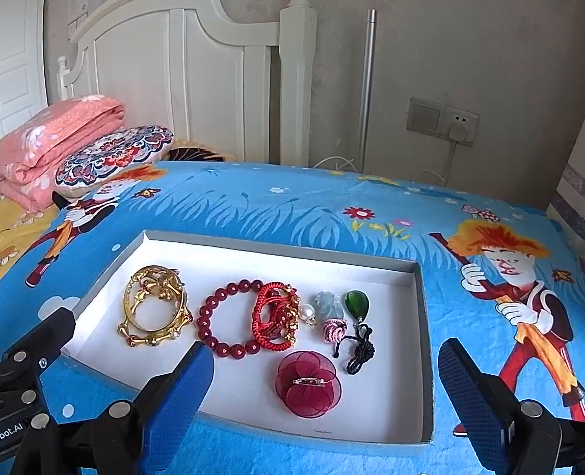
1. For the log: distance between the spot at pixel <536, 409> and the spot at pixel <324, 280>?
[1] 41.8 centimeters
[2] 24.3 centimeters
[2]
2. For the log: distance between the spot at pixel <107, 187> and the spot at pixel <469, 251>?
[1] 58.4 centimeters
[2] 113.2 centimeters
[1]
3. For the log: distance between the spot at pixel <519, 432> and the spot at pixel <249, 253>?
[1] 28.1 centimeters
[2] 54.4 centimeters
[1]
4. What's the distance from my viewpoint to the spot at pixel <469, 251>?
[1] 34.2 centimeters
[2] 56.3 centimeters
[1]
5. What's the range from the camera to the spot at pixel <107, 187>?
[1] 49.5 centimeters
[2] 30.3 centimeters
[1]
6. Which object, the spot at pixel <287, 357> or the spot at pixel <324, 280>, has more distance to the camera?
[1] the spot at pixel <287, 357>
[2] the spot at pixel <324, 280>
[2]
7. What's the z-distance of the spot at pixel <249, 253> from the camera?
[1] 16.5 centimeters
[2] 31.2 centimeters
[2]
